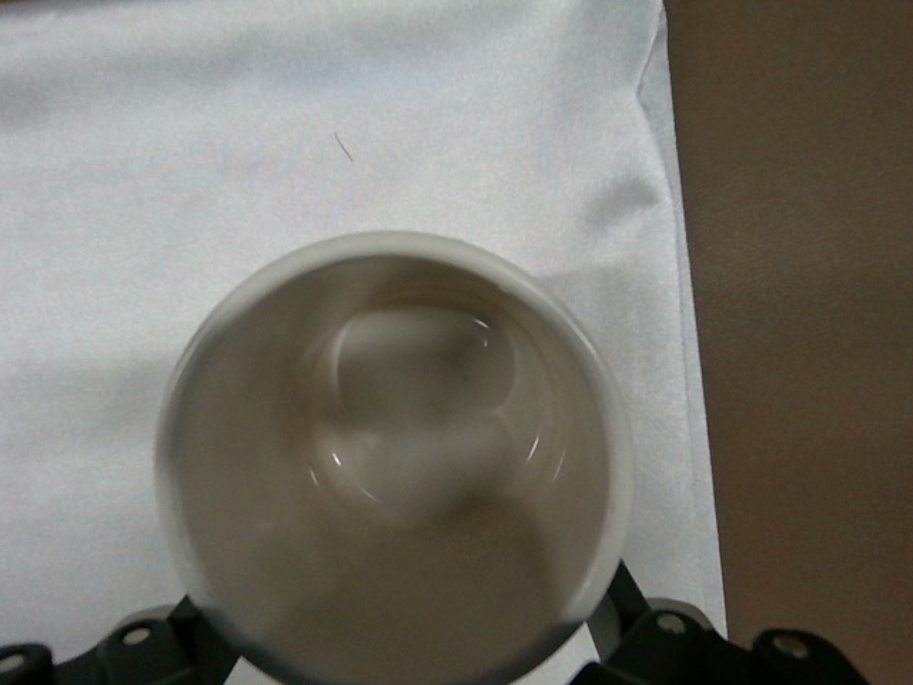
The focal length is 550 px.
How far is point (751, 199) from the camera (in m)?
0.183
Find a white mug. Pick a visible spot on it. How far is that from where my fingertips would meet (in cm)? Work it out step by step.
Where the fingertips would meet: pixel (423, 545), depth ≈ 16.4 cm
White mug: pixel (394, 467), depth ≈ 18.0 cm
Forward = object depth − fingertip depth = 18.0 − 16.4 = 1.6 cm
Right of the fingertips ≈ -1.1 cm
Down from the fingertips ≈ -2.0 cm
Distance = √(forward² + right² + down²) = √(1.6² + (-1.1)² + (-2.0)²) = 2.8 cm
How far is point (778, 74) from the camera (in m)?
0.181
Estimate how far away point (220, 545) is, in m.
0.121
